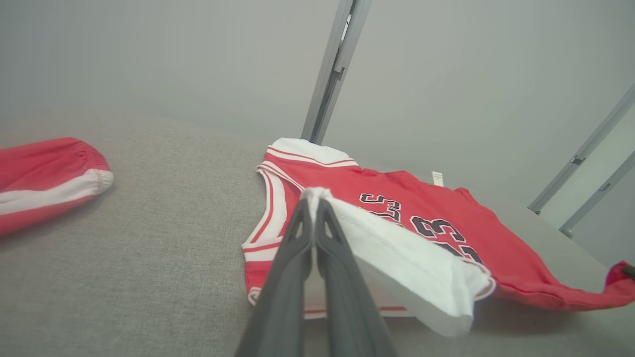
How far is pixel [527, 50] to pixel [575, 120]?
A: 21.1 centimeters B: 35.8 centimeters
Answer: B
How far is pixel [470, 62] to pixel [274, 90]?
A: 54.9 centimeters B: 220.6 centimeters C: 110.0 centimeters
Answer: A
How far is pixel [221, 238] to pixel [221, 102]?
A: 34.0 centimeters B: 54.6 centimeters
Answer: B
